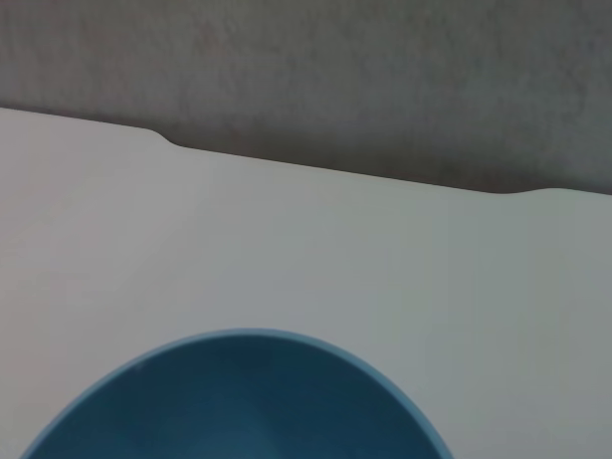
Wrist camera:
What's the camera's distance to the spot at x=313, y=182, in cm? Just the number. 50.6
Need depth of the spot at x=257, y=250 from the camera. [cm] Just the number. 44.2
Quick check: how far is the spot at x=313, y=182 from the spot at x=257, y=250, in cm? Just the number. 9.4
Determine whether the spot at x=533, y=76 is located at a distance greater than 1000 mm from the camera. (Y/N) N.
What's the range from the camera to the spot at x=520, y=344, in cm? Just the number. 36.6
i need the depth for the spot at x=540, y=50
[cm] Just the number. 44.8
